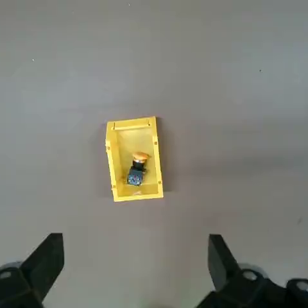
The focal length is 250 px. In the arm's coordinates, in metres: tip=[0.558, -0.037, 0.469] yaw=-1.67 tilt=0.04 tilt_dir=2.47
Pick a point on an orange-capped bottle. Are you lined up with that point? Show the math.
Orange-capped bottle: pixel (136, 169)
Going straight down, the gripper lands at: (153, 152)
Error right in the image ≈ -0.043 m
Error up in the image ≈ -0.046 m
Image right, in the arm's axes = (cos(yaw), sin(yaw)) = (cos(-1.67), sin(-1.67)) = (-0.099, -0.995)
Image up, in the arm's axes = (-sin(yaw), cos(yaw)) = (0.995, -0.099)
Move = error right × image right + error up × image up = -0.043 × (-0.099, -0.995) + (-0.046) × (0.995, -0.099) = (-0.042, 0.047) m
Target = tip + move = (0.558, -0.037) + (-0.042, 0.047) = (0.516, 0.010) m
Length of the move = √((-0.042)² + 0.047²) = 0.063 m
Lined up (within 0.02 m)? 0.063 ≥ 0.02, so no
